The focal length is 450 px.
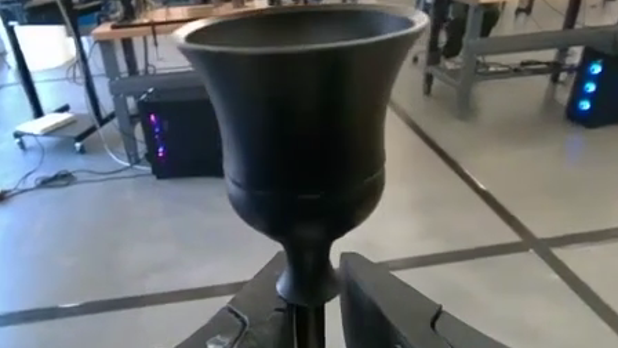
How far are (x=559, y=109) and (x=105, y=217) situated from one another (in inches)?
129.33

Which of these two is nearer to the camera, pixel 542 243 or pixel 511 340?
pixel 511 340

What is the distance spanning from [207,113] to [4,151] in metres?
1.752

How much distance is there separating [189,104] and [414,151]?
145.5 centimetres

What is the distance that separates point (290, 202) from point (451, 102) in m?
3.839

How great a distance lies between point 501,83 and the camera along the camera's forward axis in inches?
160.23

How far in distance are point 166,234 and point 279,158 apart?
226.2cm

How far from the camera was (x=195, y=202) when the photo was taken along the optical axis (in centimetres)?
246.0

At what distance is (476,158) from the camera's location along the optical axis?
9.438 feet

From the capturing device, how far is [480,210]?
235.3cm

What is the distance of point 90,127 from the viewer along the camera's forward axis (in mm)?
3192

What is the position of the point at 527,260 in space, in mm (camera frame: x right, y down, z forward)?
(953, 380, 1994)

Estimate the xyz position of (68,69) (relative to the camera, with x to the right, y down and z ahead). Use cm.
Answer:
(-239.0, -103.4, 432.6)

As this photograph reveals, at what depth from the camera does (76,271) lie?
195.9 cm

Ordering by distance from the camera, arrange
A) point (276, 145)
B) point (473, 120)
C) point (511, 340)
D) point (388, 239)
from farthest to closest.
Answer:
point (473, 120) → point (388, 239) → point (511, 340) → point (276, 145)

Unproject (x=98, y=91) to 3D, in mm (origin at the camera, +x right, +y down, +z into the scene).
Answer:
(-1612, -628, 3348)

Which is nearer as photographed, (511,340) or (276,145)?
(276,145)

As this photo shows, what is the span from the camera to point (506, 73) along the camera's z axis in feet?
12.461

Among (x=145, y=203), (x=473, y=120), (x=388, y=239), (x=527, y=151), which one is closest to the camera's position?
(x=388, y=239)

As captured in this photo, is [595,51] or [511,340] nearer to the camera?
[511,340]

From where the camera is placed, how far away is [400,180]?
265.0 centimetres

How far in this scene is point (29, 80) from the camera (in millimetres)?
3297

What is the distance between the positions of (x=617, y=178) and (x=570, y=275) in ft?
3.382
